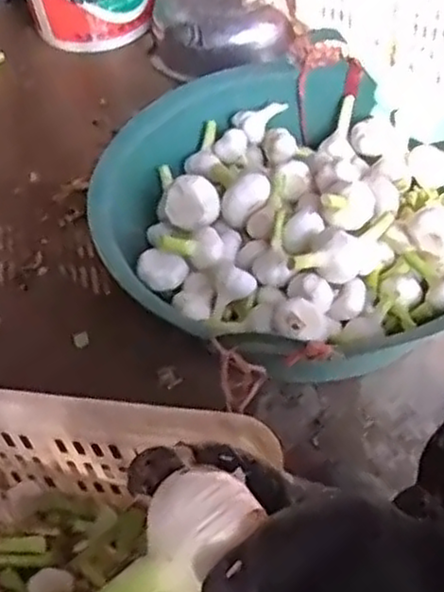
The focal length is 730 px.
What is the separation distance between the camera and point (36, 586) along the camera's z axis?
68.0 cm

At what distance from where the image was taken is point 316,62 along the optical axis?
1.129m

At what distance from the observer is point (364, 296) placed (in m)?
0.860

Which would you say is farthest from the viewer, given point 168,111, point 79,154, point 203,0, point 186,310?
point 203,0

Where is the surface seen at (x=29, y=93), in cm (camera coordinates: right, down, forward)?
(-37.5, -39.6, 145.9)

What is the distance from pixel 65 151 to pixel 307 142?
17.28 inches

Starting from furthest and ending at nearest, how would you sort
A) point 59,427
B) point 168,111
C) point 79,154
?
point 79,154 > point 168,111 > point 59,427

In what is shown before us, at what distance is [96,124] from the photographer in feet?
4.518

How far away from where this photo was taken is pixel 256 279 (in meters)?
0.881

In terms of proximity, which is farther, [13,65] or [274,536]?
[13,65]

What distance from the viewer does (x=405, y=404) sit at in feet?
3.023

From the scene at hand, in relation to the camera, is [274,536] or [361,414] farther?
[361,414]

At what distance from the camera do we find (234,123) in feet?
3.765

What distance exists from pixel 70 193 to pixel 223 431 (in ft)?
2.477

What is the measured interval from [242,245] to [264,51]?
0.661 meters

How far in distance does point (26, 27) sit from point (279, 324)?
113.8 centimetres

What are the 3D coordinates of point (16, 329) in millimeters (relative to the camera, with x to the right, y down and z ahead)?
(-288, 47, 1050)

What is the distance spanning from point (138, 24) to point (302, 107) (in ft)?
1.891

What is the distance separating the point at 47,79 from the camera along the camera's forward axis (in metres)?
1.495

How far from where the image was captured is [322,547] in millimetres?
244

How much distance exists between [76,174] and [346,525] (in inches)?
43.55

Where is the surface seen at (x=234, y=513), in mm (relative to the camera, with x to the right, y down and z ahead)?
(4, 74, 250)

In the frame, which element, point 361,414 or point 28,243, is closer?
point 361,414
